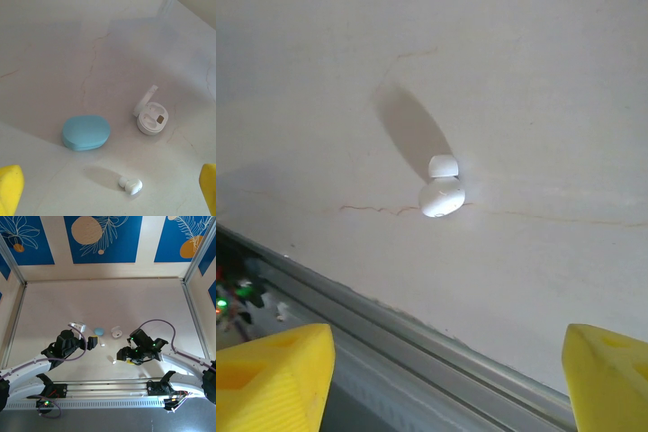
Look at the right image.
Distance from the fingertips to the metal rail at (428, 361): 14 centimetres.
The gripper's remaining advance to be level with the white earbud at (442, 191) is 6 centimetres.
To aim the arm at the white earbud at (442, 191), jog it 0 centimetres left and 2 centimetres up.
